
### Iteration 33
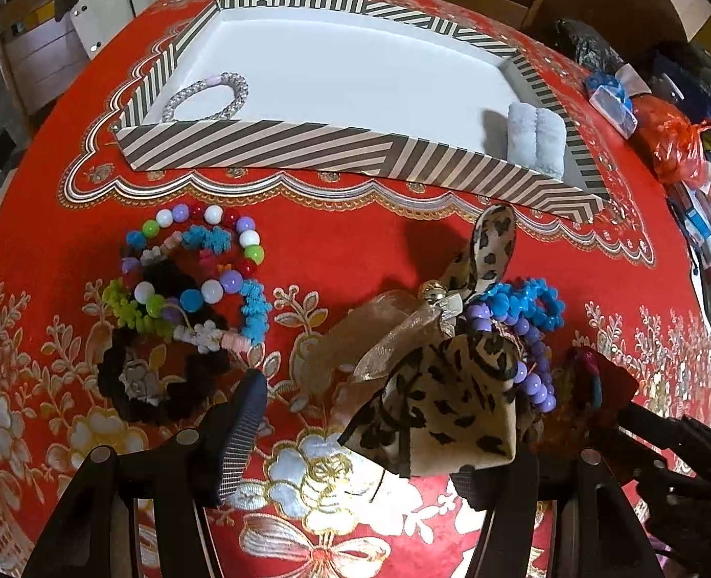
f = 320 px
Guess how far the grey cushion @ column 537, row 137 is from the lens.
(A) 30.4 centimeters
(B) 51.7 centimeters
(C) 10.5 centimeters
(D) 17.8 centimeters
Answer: (D)

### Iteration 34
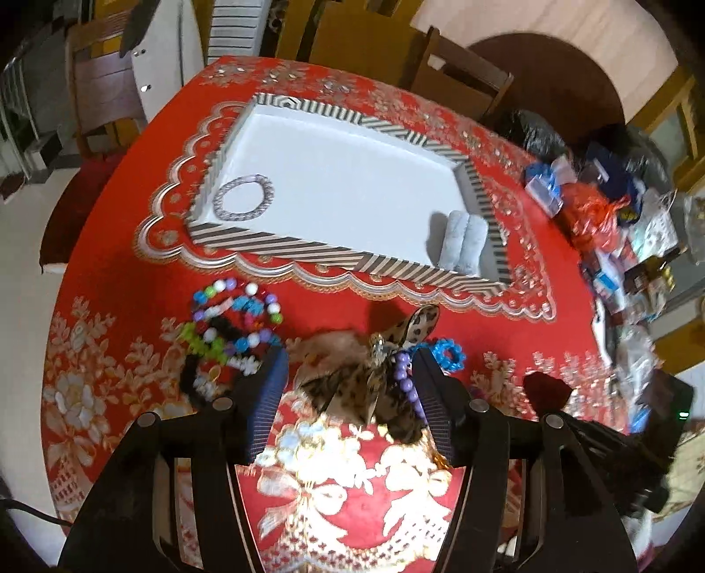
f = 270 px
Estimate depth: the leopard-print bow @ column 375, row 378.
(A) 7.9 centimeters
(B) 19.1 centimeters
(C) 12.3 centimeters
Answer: (B)

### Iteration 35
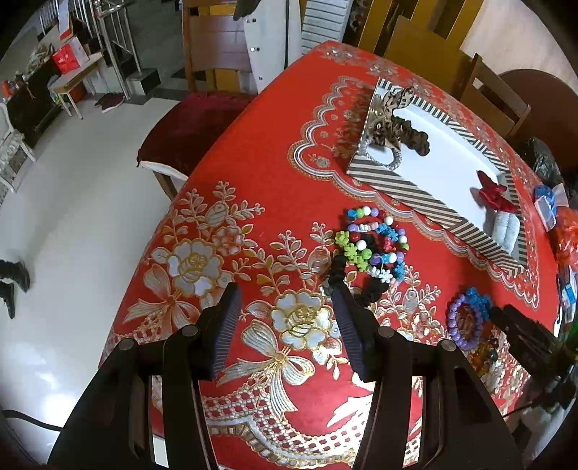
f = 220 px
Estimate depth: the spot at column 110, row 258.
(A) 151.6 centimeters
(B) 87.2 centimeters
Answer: (B)
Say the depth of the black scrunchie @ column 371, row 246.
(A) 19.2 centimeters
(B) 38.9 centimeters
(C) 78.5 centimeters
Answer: (A)
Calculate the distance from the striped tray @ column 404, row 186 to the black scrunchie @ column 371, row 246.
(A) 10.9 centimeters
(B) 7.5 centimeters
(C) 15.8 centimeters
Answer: (B)
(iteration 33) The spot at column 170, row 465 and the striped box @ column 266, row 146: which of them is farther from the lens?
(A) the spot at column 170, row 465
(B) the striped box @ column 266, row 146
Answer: (B)
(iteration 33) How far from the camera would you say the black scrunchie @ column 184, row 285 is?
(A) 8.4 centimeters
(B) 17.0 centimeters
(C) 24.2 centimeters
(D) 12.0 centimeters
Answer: (D)

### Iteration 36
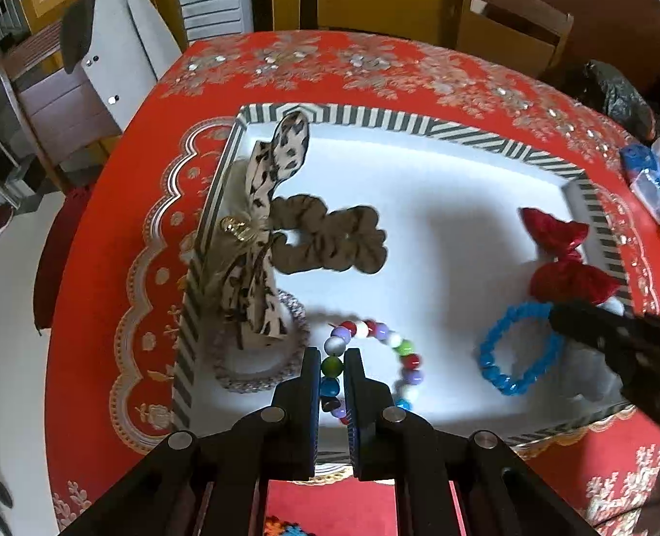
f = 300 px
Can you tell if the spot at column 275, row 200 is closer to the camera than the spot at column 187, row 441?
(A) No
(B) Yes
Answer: (A)

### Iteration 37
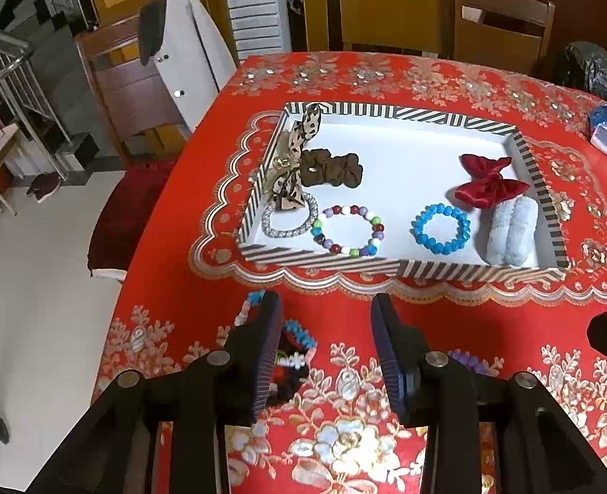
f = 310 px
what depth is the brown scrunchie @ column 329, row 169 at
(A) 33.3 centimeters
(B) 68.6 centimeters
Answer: (A)
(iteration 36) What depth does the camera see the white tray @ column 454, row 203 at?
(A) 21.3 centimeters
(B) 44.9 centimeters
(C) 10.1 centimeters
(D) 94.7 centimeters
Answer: (A)

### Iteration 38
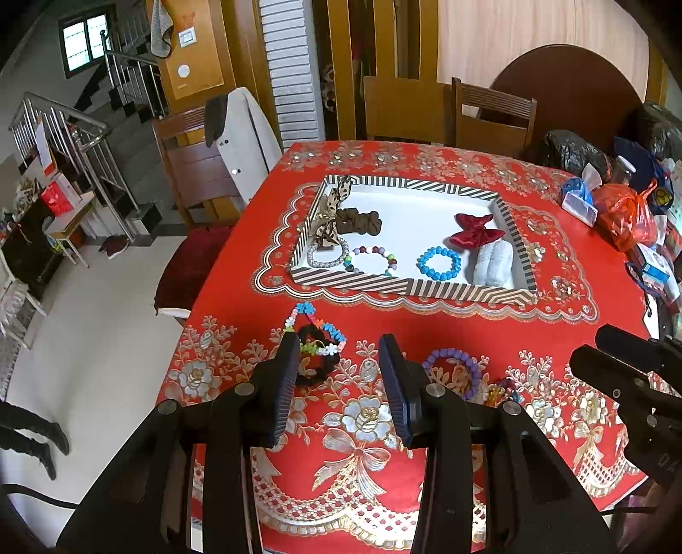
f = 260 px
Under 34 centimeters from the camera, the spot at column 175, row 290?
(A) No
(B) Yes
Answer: (A)
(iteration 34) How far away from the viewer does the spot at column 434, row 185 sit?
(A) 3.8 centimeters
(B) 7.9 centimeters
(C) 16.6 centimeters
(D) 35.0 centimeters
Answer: (D)
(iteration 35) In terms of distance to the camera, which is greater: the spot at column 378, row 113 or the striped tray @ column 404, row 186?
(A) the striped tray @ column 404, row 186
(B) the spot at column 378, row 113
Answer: (B)
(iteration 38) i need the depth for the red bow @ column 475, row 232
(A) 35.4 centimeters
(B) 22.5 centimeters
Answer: (A)
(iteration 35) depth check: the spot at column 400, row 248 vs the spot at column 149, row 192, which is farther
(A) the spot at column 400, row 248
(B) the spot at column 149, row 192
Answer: (B)
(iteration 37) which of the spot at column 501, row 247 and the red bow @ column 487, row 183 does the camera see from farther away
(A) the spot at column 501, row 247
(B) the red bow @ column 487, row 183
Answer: (B)
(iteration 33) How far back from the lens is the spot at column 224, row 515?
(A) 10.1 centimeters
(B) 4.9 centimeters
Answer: (A)
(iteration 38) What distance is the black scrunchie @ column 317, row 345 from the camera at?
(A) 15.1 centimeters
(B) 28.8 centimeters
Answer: (B)
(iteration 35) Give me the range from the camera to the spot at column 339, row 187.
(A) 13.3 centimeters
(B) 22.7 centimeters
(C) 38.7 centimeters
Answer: (B)
